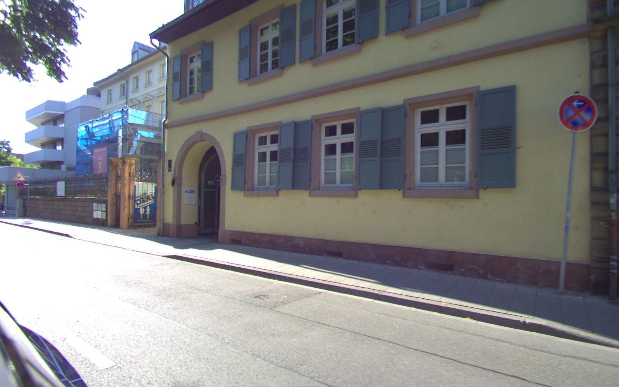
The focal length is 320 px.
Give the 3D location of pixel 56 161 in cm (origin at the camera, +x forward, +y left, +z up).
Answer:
(3875, 2995, 367)

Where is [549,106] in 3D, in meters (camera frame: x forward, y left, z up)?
(5.57, -4.24, 1.44)

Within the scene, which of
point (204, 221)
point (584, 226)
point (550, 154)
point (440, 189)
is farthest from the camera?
point (204, 221)

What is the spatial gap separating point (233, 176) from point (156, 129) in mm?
14701

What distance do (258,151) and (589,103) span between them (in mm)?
7982

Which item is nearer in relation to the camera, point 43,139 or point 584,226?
point 584,226

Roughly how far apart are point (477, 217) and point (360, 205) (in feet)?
8.31

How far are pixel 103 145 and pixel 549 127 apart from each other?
1002 inches

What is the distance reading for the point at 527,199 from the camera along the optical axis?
575 centimetres

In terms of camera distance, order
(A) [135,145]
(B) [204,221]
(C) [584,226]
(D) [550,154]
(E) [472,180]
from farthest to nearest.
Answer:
1. (A) [135,145]
2. (B) [204,221]
3. (E) [472,180]
4. (D) [550,154]
5. (C) [584,226]

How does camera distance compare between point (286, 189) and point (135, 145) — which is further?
point (135, 145)

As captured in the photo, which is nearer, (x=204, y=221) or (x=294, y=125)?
(x=294, y=125)

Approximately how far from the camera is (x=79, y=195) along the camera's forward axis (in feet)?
64.0

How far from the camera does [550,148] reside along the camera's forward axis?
5581 millimetres

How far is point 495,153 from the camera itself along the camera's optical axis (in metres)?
6.03

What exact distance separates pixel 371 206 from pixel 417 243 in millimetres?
1311

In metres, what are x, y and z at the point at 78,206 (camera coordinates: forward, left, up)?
(19.22, 13.51, -0.83)

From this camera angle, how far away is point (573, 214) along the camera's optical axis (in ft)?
17.5

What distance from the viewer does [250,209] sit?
10114 mm

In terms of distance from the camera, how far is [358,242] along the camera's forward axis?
7743mm

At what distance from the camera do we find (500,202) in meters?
6.00

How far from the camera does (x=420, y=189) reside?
281 inches

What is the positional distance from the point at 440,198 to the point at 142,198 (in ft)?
48.2
